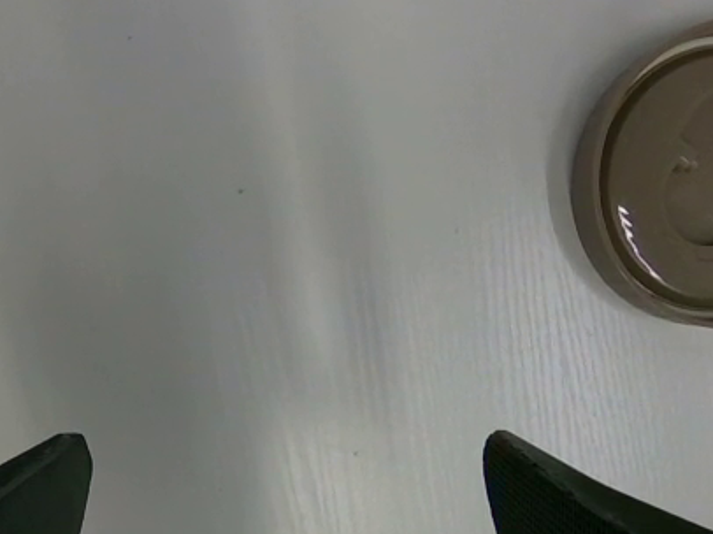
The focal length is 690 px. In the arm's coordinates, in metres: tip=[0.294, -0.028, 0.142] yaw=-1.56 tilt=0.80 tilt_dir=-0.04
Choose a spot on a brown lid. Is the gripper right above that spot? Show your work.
Brown lid: pixel (698, 188)
Spot straight below the gripper: (268, 386)
Error right in the image ~ 0.170 m
Error up in the image ~ 0.076 m
Image right, in the arm's axes = (cos(yaw), sin(yaw)) = (cos(-1.56), sin(-1.56)) = (0.011, -1.000)
Image up, in the arm's axes = (-sin(yaw), cos(yaw)) = (1.000, 0.011)
Move = error right * image right + error up * image up = 0.170 * (0.011, -1.000) + 0.076 * (1.000, 0.011) = (0.078, -0.169) m
Target = tip + move = (0.294, -0.028) + (0.078, -0.169) = (0.372, -0.197) m
Distance to move = sqrt(0.078**2 + (-0.169)**2) = 0.186 m
Lined up (within 0.02 m)? 0.186 >= 0.02, so no
